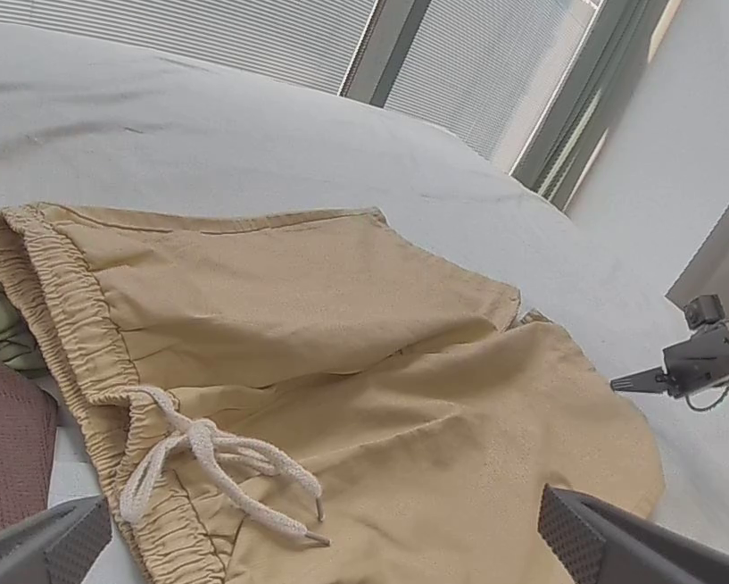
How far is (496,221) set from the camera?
0.89 meters

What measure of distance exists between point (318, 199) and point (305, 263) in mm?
179

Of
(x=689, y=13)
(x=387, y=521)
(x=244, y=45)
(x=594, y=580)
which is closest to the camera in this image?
(x=594, y=580)

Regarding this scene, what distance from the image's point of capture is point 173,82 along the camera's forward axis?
786 mm

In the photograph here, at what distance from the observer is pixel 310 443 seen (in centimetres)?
26.4

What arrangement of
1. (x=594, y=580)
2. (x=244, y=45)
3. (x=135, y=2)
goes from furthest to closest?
(x=244, y=45)
(x=135, y=2)
(x=594, y=580)

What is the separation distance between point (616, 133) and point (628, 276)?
125.4 centimetres

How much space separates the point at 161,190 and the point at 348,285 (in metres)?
0.21

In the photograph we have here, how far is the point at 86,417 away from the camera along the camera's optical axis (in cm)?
19.3

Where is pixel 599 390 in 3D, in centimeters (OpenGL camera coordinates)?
(25.4, -10.7, -47.2)

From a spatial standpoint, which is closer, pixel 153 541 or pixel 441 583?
pixel 153 541

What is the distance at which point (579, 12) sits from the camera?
1.78 metres

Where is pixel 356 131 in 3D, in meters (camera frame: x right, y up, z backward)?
(-0.015, 0.367, -1.027)

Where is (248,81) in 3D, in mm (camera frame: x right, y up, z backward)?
(-276, 512, -1037)

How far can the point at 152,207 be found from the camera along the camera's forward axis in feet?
1.31

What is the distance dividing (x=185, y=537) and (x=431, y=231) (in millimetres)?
560

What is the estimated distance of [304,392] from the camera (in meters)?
0.28

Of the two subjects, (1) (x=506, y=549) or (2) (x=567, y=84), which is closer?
(1) (x=506, y=549)

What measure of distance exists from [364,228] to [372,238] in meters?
0.02

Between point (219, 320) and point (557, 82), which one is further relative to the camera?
point (557, 82)

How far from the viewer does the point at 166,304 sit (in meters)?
0.22

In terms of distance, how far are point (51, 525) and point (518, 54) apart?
210.1cm

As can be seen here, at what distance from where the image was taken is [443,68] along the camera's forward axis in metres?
1.59
